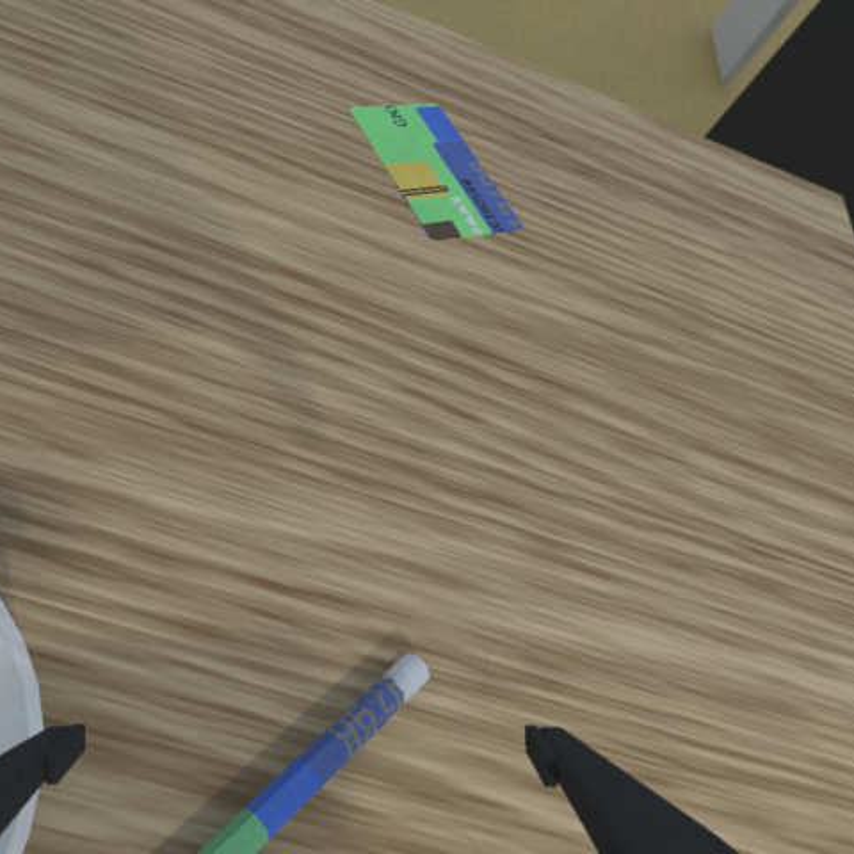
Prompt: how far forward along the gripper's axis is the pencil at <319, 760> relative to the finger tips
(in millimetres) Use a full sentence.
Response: The approach-axis offset between the TCP and the pencil at <319, 760> is 57 millimetres.

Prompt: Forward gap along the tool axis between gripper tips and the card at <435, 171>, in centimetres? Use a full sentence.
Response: To be level with the card at <435, 171>, the gripper must still advance 22.4 centimetres.

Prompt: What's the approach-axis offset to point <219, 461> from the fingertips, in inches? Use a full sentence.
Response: Point <219, 461> lies ahead of the gripper tips, along the gripper axis, by 4.1 inches.

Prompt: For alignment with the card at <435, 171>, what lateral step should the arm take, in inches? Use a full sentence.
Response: Laterally, the card at <435, 171> lies away from the gripper tips by 2.0 inches right.

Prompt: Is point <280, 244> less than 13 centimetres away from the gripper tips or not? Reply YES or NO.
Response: NO

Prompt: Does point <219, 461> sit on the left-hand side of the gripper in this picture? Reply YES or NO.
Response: YES

